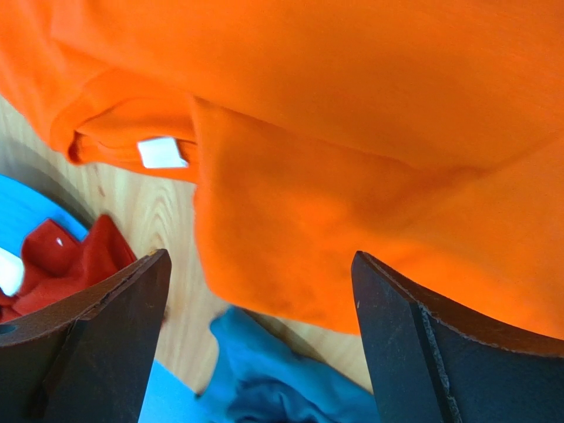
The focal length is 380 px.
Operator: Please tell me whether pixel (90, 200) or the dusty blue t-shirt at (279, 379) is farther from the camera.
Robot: pixel (90, 200)
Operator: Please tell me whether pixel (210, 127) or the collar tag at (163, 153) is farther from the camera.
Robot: the collar tag at (163, 153)
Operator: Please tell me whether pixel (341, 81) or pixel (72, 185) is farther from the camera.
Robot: pixel (72, 185)
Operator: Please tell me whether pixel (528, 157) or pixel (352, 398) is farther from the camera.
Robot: pixel (352, 398)
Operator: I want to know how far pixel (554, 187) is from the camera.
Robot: about 15.4 centimetres
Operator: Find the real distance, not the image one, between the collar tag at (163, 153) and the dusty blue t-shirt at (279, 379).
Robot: about 17.5 centimetres
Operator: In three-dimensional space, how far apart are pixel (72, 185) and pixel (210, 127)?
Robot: about 20.5 centimetres
